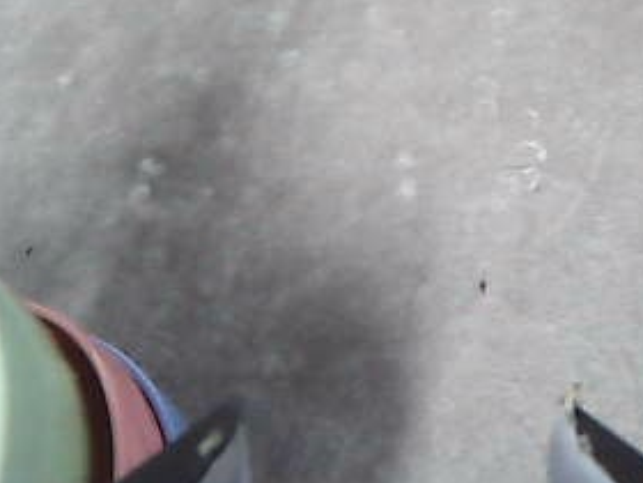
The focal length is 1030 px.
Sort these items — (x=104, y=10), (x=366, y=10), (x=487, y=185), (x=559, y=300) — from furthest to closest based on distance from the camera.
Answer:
(x=104, y=10) → (x=366, y=10) → (x=487, y=185) → (x=559, y=300)

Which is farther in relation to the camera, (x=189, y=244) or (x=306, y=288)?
(x=189, y=244)

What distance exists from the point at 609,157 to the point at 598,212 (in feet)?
0.074

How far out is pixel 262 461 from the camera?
37.2 cm

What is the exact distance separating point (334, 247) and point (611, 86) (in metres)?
0.122

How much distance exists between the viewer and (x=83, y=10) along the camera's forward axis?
1.738 ft

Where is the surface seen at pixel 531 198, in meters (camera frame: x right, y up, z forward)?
(0.077, 0.016, 0.374)

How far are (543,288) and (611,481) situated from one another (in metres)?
0.256

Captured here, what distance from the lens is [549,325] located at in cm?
34.9

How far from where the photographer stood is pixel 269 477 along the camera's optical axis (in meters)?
0.368

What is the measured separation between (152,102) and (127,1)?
0.233ft

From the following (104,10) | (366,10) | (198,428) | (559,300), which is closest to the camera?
(198,428)

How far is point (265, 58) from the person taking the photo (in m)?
0.463

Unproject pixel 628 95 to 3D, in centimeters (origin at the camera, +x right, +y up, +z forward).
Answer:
(11.4, 5.4, 37.6)

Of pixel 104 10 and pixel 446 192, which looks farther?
pixel 104 10

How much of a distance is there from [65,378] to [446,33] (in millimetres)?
231

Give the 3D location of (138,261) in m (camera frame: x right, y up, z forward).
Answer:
(-0.076, -0.008, 0.439)

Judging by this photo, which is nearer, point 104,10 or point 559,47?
point 559,47

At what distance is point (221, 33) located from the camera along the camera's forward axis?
1.582ft

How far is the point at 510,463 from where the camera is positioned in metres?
0.334

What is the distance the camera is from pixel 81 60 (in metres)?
0.512

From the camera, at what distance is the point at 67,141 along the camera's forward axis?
1.607ft

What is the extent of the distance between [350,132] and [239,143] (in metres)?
0.052
